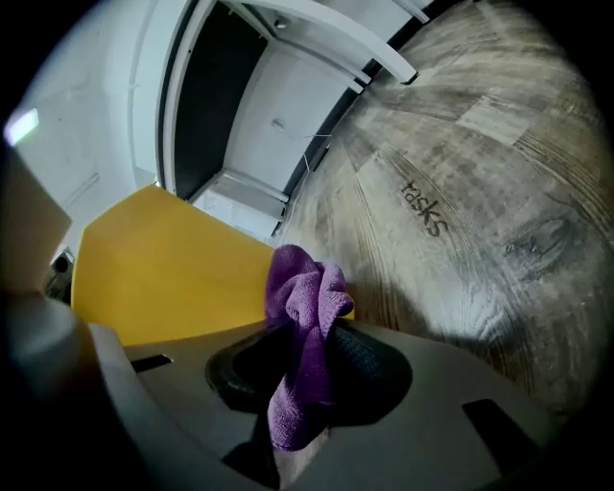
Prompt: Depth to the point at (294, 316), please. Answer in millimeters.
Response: It's 97 mm away.

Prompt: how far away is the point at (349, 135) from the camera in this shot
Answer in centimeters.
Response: Maybe 51.9 cm.

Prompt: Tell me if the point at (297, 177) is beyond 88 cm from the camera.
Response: Yes.

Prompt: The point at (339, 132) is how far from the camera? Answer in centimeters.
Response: I'd say 71.1 cm.

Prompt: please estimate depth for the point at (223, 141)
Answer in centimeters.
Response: The point at (223, 141) sits about 88.2 cm away.

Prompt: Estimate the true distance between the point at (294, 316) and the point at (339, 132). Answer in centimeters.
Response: It's about 96.3 cm.

